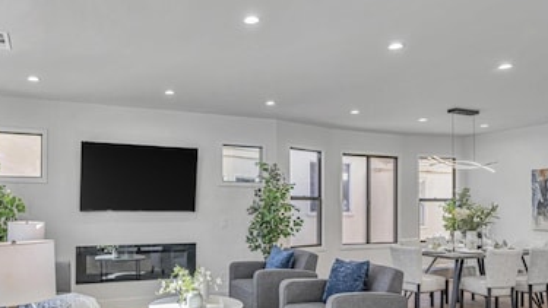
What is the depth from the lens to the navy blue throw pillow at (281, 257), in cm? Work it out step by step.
Edges: (265, 259), (294, 259)
True size parallel to the image plane ≈ 32.7 cm
Size in pixels = 294 - 265 = 29 px
Focal length ≈ 470 px
Distance = focal length * true size / size in pixels = 470 * 32.7 / 29 = 530.0 cm
